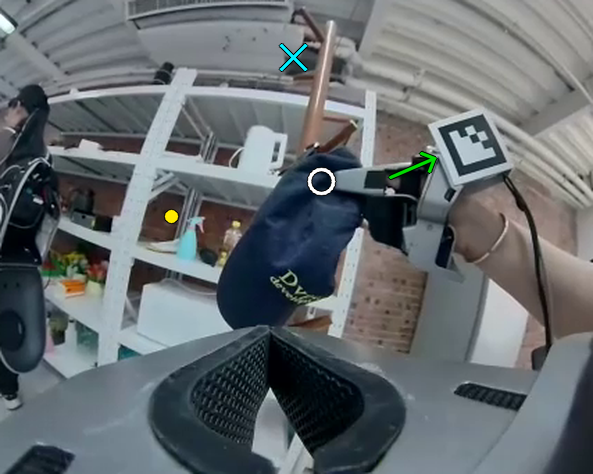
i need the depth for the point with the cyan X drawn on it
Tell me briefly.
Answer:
Somewhere near 1.3m.
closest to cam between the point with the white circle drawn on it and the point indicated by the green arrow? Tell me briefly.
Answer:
The point indicated by the green arrow is closer to the camera.
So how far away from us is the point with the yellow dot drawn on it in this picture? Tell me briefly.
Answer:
1.4m from the camera.
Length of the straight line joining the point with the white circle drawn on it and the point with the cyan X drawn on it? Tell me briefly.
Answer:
~1.6m
